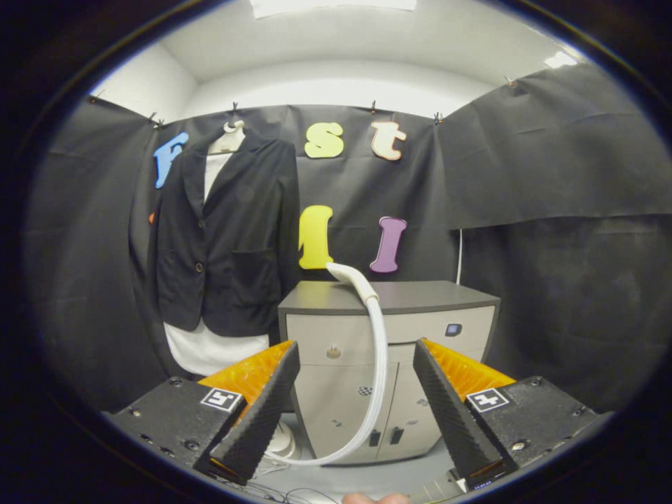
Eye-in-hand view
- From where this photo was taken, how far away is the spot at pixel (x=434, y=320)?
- 44 cm.
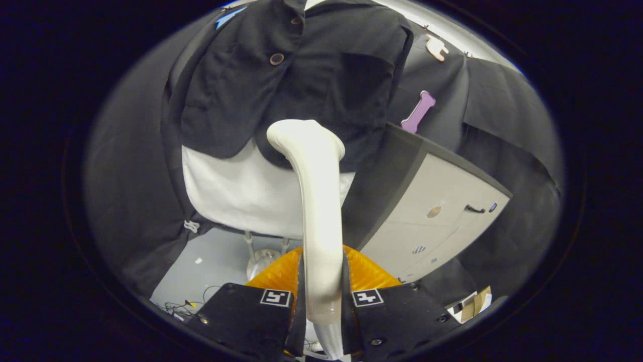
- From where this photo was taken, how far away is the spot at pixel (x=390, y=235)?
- 28 cm.
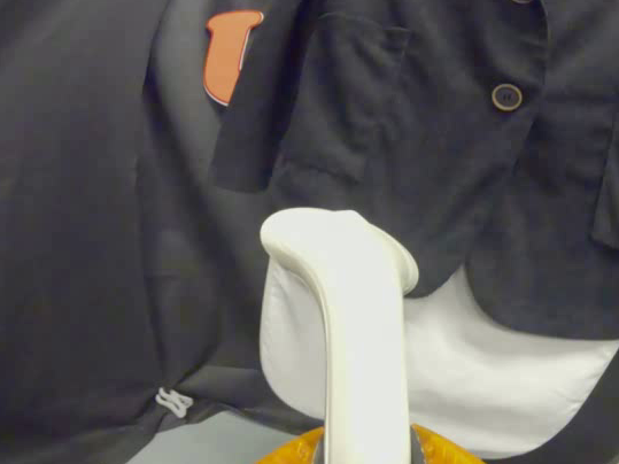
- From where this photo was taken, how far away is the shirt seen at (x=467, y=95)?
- 24 cm.
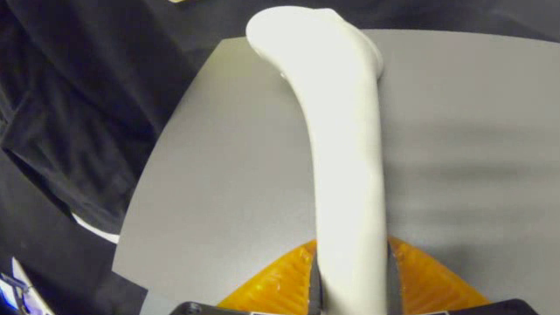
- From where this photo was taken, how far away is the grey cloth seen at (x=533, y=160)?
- 15 cm.
